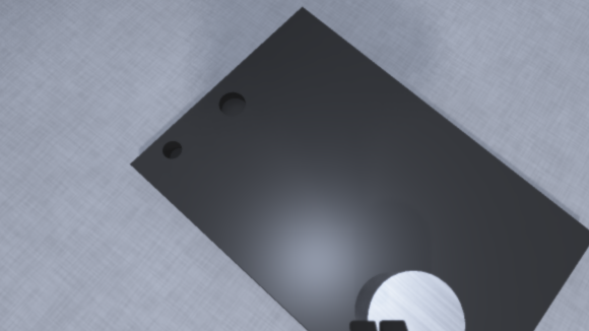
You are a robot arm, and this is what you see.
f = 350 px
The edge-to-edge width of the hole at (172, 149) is 0.4 inches.
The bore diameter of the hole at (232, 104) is 0.5 inches.
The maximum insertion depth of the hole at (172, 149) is 0.4 inches.
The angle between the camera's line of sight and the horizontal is 72°.
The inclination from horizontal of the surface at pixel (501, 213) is 0°.
